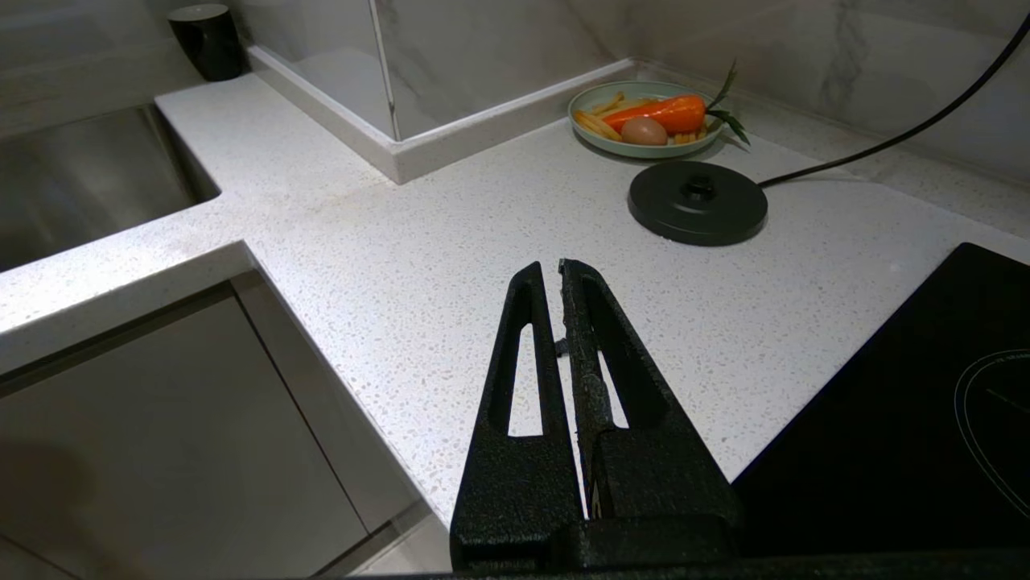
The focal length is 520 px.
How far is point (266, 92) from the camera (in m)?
0.822
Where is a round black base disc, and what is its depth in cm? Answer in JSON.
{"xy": [698, 204], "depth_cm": 53.3}
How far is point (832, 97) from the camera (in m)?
0.596
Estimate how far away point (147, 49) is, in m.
0.878
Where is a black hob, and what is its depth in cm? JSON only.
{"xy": [891, 472], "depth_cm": 33.0}
